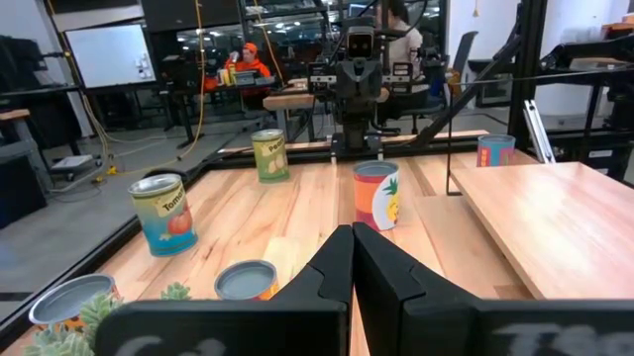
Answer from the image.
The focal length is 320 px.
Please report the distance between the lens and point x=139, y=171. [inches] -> 136.7 inches
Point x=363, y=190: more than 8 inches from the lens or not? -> Yep
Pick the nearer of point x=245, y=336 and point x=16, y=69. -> Point x=245, y=336
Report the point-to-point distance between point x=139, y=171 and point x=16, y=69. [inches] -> 59.5 inches
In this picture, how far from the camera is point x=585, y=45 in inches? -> 31.1 inches
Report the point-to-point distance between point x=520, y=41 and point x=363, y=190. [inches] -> 20.4 inches
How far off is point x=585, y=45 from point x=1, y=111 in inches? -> 151.4 inches
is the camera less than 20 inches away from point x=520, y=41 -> Nope
